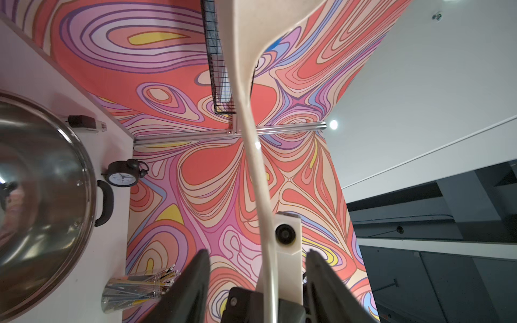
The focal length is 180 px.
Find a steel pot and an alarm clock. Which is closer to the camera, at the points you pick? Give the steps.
Steel pot: pixel (49, 168), depth ≈ 31.8 cm
Alarm clock: pixel (122, 174), depth ≈ 57.1 cm
Compare the depths: 31.8 < 57.1
Answer: steel pot
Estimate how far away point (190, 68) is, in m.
0.57
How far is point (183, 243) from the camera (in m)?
0.73
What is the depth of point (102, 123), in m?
0.53
